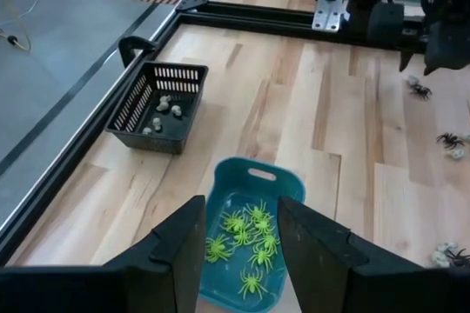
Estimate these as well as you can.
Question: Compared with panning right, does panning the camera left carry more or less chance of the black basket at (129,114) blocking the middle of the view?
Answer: more

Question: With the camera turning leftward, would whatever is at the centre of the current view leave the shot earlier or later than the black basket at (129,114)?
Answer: earlier

